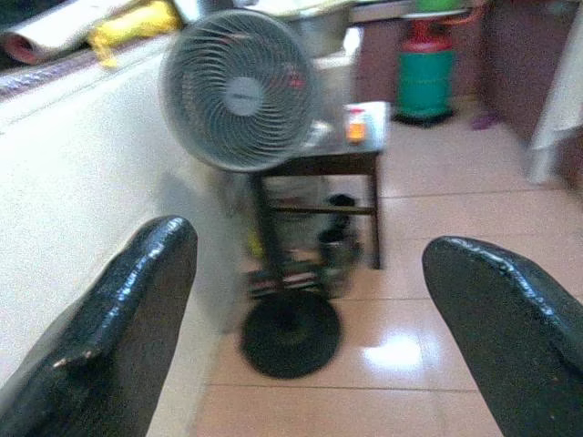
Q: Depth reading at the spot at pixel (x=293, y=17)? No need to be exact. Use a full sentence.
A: The spot at pixel (x=293, y=17) has a depth from the camera of 82 centimetres.
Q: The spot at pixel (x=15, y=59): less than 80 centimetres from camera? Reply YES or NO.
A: YES
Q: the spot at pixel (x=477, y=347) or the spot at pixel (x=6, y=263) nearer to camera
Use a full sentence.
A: When the spot at pixel (x=477, y=347) and the spot at pixel (x=6, y=263) are compared by distance to the camera, the closer is the spot at pixel (x=477, y=347).
